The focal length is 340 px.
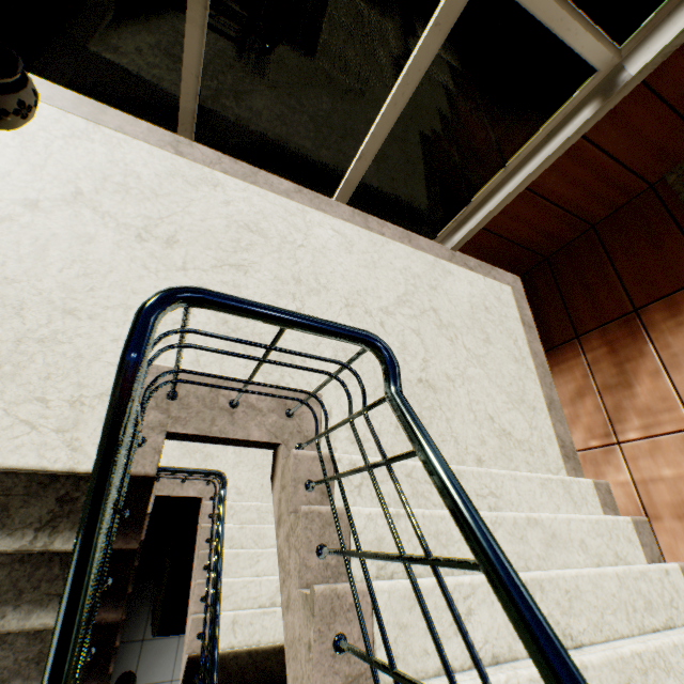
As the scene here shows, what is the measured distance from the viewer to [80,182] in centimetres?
208

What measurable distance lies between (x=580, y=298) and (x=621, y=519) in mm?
1944

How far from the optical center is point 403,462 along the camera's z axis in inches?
79.2

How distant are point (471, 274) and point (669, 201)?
5.29ft

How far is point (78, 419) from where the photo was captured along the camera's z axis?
155cm

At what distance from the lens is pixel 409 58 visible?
2328 mm

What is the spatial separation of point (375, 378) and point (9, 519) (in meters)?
1.97

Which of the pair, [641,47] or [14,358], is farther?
[641,47]

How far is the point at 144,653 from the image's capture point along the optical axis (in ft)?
16.3

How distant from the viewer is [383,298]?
2.82m

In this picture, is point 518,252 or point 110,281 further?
point 518,252

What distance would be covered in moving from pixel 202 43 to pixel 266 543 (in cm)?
506

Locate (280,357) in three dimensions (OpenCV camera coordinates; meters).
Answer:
(-0.39, 0.10, 2.15)

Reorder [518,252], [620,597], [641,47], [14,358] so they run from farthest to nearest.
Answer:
[518,252]
[641,47]
[620,597]
[14,358]

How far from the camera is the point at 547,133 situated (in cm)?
275

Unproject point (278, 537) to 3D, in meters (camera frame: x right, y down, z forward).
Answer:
(-0.31, 0.95, 1.67)

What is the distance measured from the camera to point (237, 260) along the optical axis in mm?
2340

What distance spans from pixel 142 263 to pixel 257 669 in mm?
3880

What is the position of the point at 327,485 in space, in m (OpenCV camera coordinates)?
(-0.06, 0.64, 1.52)

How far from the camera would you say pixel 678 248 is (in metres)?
2.71

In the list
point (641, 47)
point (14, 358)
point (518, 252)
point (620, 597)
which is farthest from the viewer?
point (518, 252)

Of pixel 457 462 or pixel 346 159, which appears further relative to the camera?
pixel 346 159

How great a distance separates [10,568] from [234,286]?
171 centimetres
